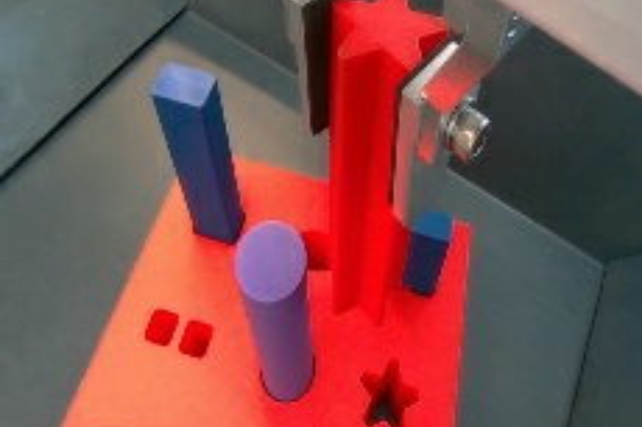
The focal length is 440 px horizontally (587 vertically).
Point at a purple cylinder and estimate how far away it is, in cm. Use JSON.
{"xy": [272, 260], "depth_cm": 19.7}
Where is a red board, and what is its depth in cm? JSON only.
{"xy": [171, 380], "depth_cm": 27.2}
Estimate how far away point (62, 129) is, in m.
0.422
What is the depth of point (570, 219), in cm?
38.0
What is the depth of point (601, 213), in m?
0.363
